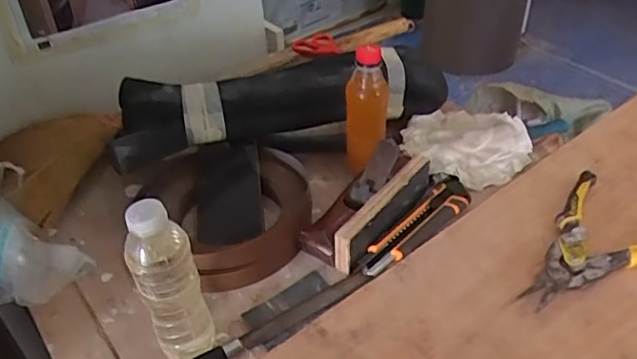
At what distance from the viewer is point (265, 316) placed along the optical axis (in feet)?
1.968

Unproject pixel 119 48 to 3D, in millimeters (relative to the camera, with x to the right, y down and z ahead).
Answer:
(-348, -230, 986)

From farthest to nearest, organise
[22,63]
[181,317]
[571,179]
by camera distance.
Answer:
1. [22,63]
2. [571,179]
3. [181,317]

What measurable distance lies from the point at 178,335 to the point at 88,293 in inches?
6.95

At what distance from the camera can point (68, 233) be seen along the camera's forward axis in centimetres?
72.3

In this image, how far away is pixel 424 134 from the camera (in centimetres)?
78.9

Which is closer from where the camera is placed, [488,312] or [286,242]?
[488,312]

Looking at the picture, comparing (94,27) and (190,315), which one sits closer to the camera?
(190,315)

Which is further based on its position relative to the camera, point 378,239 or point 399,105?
point 399,105

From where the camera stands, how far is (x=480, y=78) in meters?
2.440

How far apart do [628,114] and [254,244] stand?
0.614m

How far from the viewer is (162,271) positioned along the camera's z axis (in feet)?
1.581

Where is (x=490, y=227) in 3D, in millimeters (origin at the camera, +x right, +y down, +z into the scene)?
(205, 57, 674)

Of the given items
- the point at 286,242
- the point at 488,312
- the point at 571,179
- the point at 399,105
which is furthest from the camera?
the point at 399,105

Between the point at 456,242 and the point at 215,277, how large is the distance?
0.278 metres

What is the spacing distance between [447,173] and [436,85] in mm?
134

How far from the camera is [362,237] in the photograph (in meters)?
0.625

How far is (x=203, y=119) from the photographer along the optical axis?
2.432 ft

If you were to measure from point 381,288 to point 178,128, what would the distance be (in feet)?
1.110

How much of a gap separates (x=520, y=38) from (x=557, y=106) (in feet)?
4.910

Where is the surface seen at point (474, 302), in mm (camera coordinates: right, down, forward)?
(163, 128, 594)

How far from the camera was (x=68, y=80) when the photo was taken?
0.966 m

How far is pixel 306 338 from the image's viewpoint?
1.868ft
